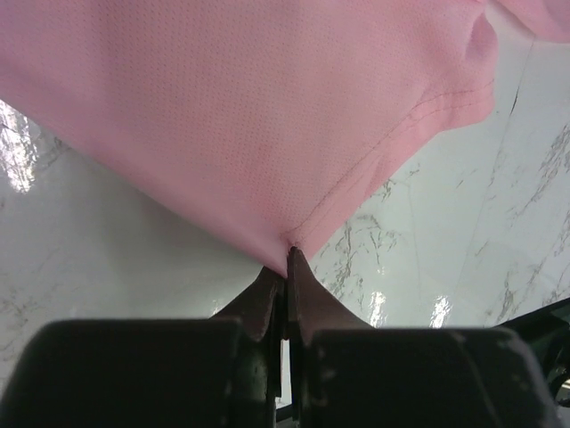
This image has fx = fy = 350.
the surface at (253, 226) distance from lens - 14cm
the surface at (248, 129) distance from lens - 13cm
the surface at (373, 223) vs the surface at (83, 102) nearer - The surface at (83, 102)
